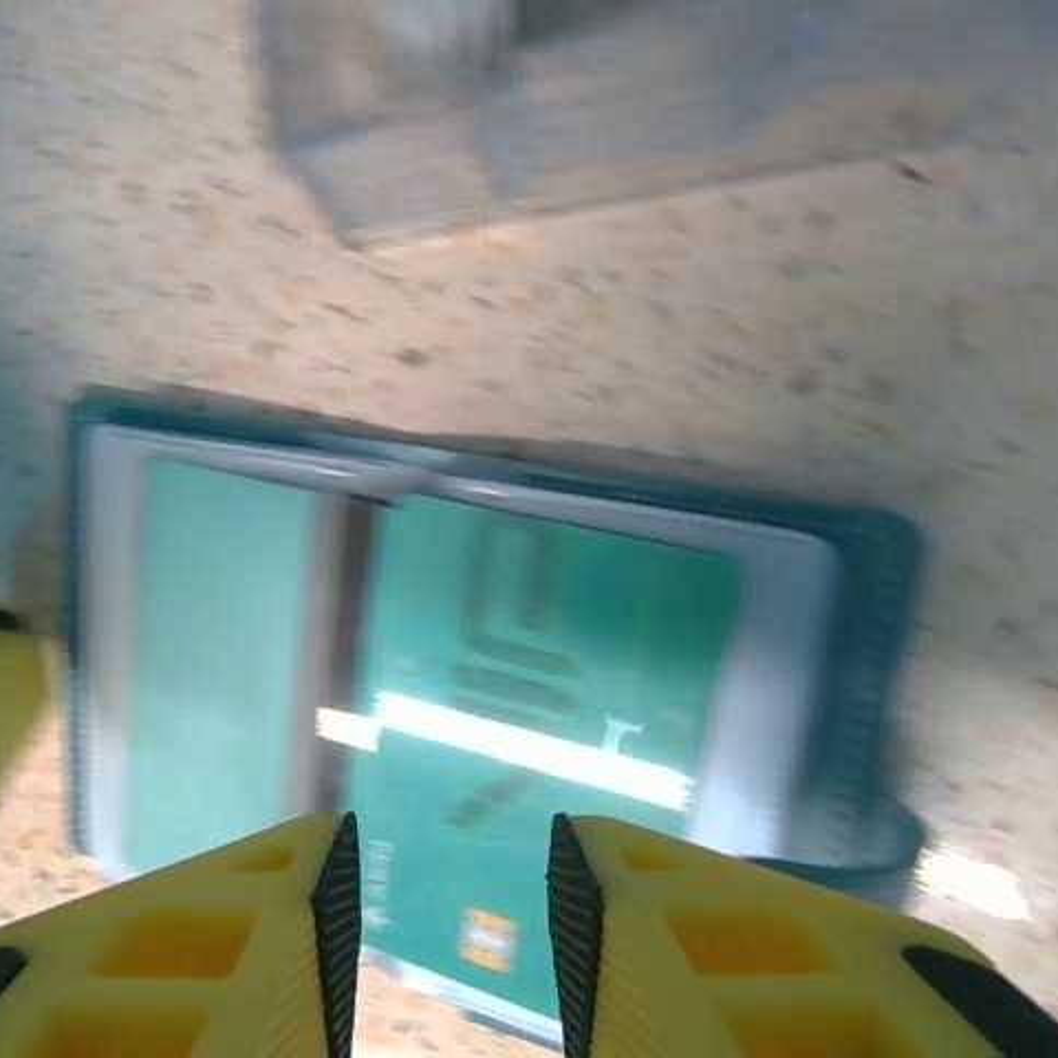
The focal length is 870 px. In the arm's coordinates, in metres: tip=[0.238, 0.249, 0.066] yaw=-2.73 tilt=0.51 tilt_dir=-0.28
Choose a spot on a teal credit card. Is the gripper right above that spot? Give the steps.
Teal credit card: at (543, 655)
Where the gripper would land: (574, 714)
Gap right in the image ≈ -0.005 m
Gap up in the image ≈ 0.009 m
Image right, in the arm's axes = (cos(yaw), sin(yaw)) = (cos(-2.73), sin(-2.73)) = (-0.916, -0.400)
Image up, in the arm's axes = (-sin(yaw), cos(yaw)) = (0.400, -0.916)
Move = gap right × image right + gap up × image up = -0.005 × (-0.916, -0.400) + 0.009 × (0.400, -0.916) = (0.008, -0.006) m
Target = tip + move = (0.238, 0.249) + (0.008, -0.006) = (0.246, 0.243) m
Distance to move = √(0.008² + (-0.006)²) = 0.010 m
Lined up (within 0.02 m)? 0.010 < 0.02, so yes
